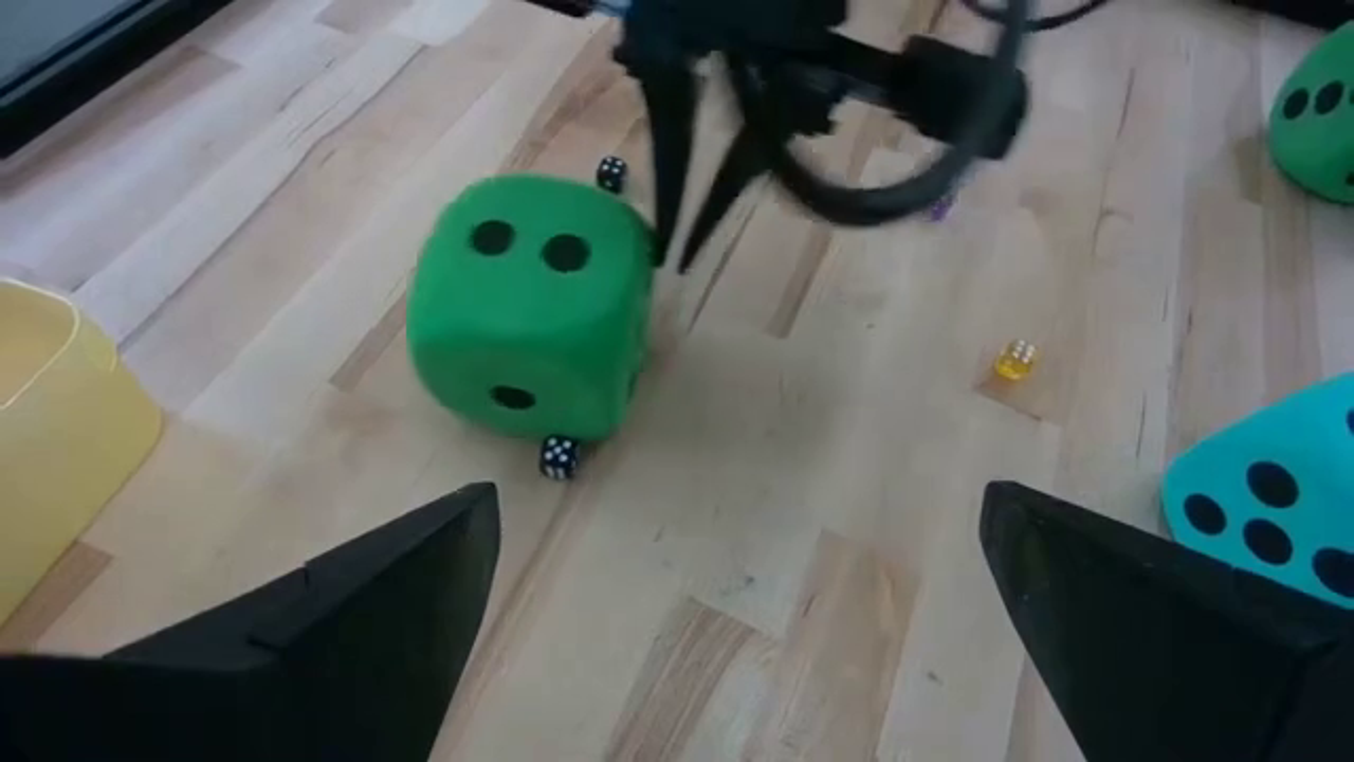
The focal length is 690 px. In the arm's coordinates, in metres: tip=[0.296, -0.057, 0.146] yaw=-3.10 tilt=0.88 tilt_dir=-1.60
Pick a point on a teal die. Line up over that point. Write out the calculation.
Teal die: pixel (1257, 494)
Spot straight below the gripper: (677, 661)
Offset right in the picture ≈ 0.208 m
Offset up in the picture ≈ 0.050 m
Picture right, in the arm's axes = (cos(yaw), sin(yaw)) = (cos(-3.10), sin(-3.10)) = (-0.999, -0.042)
Picture up, in the arm's axes = (-sin(yaw), cos(yaw)) = (0.042, -0.999)
Move = offset right * picture right + offset up * picture up = 0.208 * (-0.999, -0.042) + 0.050 * (0.042, -0.999) = (-0.206, -0.059) m
Target = tip + move = (0.296, -0.057) + (-0.206, -0.059) = (0.090, -0.116) m
Distance to move = sqrt((-0.206)^2 + (-0.059)^2) = 0.214 m
Already lined up (within 0.02 m)? 0.214 >= 0.02, so no
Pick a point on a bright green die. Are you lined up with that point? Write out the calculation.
Bright green die: pixel (534, 278)
Spot straight below the gripper: (677, 661)
Offset right in the picture ≈ -0.054 m
Offset up in the picture ≈ 0.112 m
Picture right, in the arm's axes = (cos(yaw), sin(yaw)) = (cos(-3.10), sin(-3.10)) = (-0.999, -0.042)
Picture up, in the arm's axes = (-sin(yaw), cos(yaw)) = (0.042, -0.999)
Move = offset right * picture right + offset up * picture up = -0.054 * (-0.999, -0.042) + 0.112 * (0.042, -0.999) = (0.059, -0.110) m
Target = tip + move = (0.296, -0.057) + (0.059, -0.110) = (0.355, -0.167) m
Distance to move = sqrt(0.059^2 + (-0.110)^2) = 0.125 m
Lined up (within 0.02 m)? 0.125 >= 0.02, so no
